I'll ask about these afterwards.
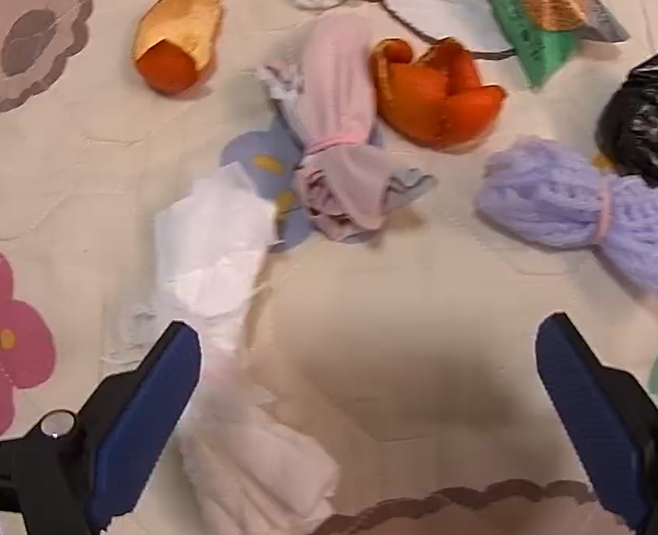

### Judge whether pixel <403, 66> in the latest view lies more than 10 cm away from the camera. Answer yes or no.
Yes.

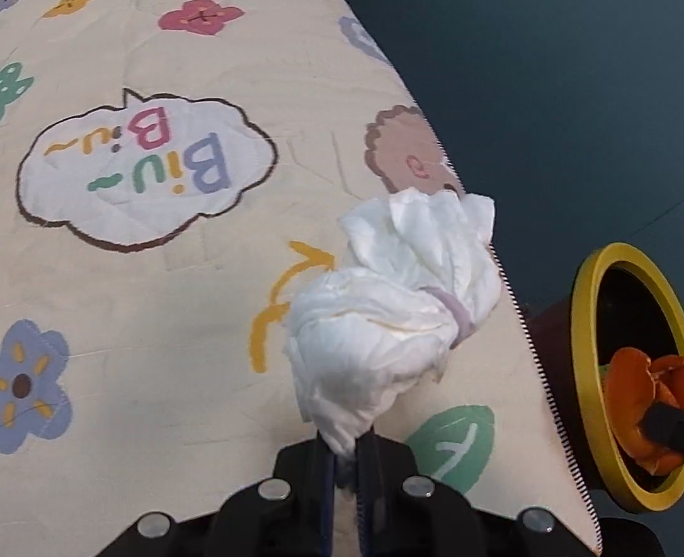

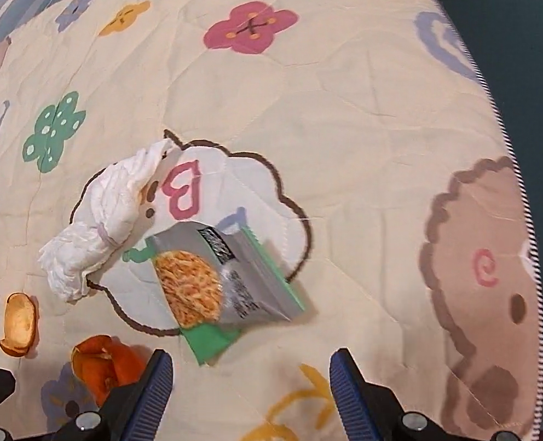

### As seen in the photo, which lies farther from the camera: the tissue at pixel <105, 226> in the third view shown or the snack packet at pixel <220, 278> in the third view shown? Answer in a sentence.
Of the tissue at pixel <105, 226> in the third view shown and the snack packet at pixel <220, 278> in the third view shown, the one with the larger depth is the tissue.

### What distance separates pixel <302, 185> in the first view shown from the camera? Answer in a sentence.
Pixel <302, 185> in the first view shown is at a depth of 19.8 cm.

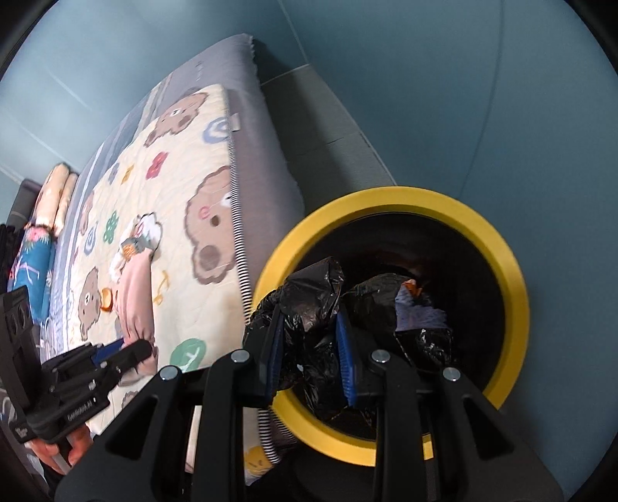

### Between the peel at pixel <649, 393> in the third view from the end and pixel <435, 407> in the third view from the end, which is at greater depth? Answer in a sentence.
In terms of distance to the camera, between the peel at pixel <649, 393> in the third view from the end and pixel <435, 407> in the third view from the end the larger belongs to pixel <435, 407> in the third view from the end.

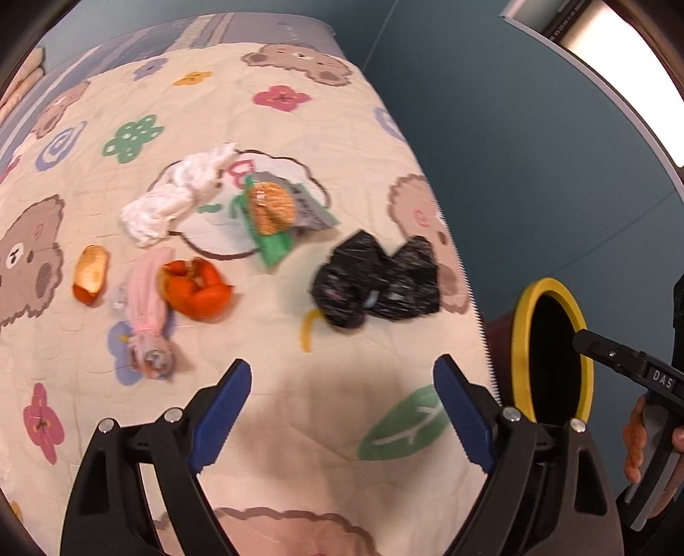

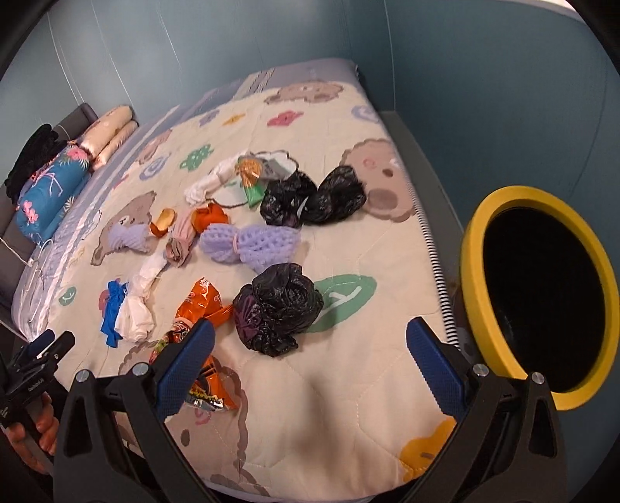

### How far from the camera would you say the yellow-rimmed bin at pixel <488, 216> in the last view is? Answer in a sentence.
The depth of the yellow-rimmed bin at pixel <488, 216> in the last view is 20.4 cm.

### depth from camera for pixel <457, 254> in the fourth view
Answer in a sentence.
The camera depth at pixel <457, 254> in the fourth view is 22.7 cm.

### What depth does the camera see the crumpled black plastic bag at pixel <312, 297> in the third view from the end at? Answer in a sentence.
The crumpled black plastic bag at pixel <312, 297> in the third view from the end has a depth from the camera of 11.3 cm.

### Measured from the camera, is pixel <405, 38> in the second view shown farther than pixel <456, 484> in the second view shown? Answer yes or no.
Yes.

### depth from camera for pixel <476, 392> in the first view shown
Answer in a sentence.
From the lens, pixel <476, 392> in the first view shown is about 20.1 cm away.

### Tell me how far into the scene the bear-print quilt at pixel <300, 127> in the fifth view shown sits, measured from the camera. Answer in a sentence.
The bear-print quilt at pixel <300, 127> in the fifth view shown appears at a camera distance of 29.7 cm.

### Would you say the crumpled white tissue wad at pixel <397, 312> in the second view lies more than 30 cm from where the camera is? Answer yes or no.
No.

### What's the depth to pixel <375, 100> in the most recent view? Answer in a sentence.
From where the picture was taken, pixel <375, 100> in the most recent view is about 144.3 cm away.

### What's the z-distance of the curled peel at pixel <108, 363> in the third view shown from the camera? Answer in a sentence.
From the lens, the curled peel at pixel <108, 363> in the third view shown is about 19.0 cm away.

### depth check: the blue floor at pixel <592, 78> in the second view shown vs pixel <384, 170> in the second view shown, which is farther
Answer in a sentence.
Given the blue floor at pixel <592, 78> in the second view shown and pixel <384, 170> in the second view shown, the farther one from the lens is the blue floor at pixel <592, 78> in the second view shown.

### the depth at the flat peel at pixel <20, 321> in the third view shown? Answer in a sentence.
The flat peel at pixel <20, 321> in the third view shown sits 23.2 cm from the camera.

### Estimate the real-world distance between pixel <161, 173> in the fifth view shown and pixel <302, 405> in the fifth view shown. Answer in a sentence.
distance from pixel <161, 173> in the fifth view shown to pixel <302, 405> in the fifth view shown is roughly 28.7 cm

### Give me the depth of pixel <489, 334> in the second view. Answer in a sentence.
The depth of pixel <489, 334> in the second view is 25.0 cm.

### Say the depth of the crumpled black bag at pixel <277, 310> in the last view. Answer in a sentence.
The z-distance from the camera to the crumpled black bag at pixel <277, 310> in the last view is 17.5 cm.

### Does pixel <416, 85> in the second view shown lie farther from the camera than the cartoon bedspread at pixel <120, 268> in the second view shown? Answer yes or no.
Yes.

